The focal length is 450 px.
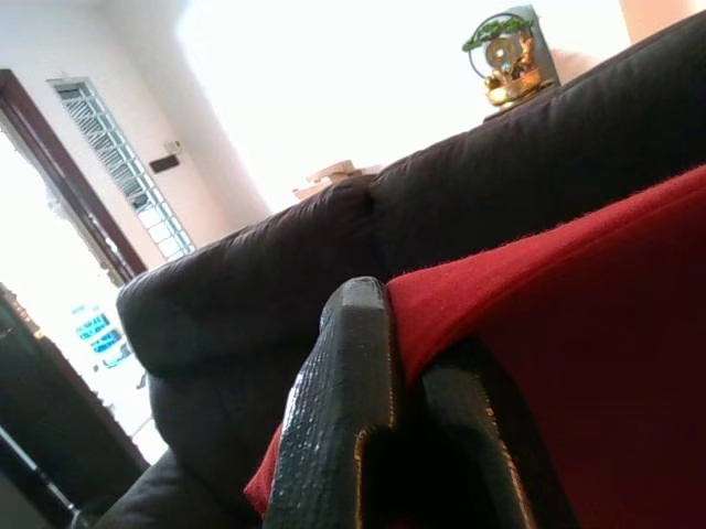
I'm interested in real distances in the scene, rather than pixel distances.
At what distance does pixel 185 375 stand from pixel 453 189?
0.61 meters

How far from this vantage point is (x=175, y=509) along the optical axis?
2.614 feet

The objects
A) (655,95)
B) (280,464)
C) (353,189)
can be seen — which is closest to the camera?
(280,464)

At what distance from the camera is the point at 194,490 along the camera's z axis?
32.33 inches

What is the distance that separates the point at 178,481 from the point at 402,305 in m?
0.93

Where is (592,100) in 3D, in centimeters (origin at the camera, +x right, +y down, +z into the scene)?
(25.4, -17.3, 47.6)

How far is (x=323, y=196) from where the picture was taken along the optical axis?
66.9 cm

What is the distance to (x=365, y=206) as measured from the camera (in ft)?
2.04

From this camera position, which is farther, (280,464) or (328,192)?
(328,192)

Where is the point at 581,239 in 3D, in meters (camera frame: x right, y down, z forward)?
(0.033, -0.003, 0.065)

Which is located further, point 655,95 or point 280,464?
point 655,95

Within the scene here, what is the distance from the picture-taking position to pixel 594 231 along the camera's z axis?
2.55 inches

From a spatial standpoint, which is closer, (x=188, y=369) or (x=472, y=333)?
(x=472, y=333)

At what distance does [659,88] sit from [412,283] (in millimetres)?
501

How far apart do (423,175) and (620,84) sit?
234mm

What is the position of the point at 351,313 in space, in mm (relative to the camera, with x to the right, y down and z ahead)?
(-1, 8, 68)

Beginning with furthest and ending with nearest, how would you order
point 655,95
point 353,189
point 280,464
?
point 353,189, point 655,95, point 280,464

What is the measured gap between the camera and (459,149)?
1.836 feet

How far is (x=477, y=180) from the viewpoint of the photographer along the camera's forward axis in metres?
0.54

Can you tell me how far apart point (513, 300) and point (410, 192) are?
0.53m

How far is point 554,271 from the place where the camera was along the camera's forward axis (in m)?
0.07

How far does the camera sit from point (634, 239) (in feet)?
0.21
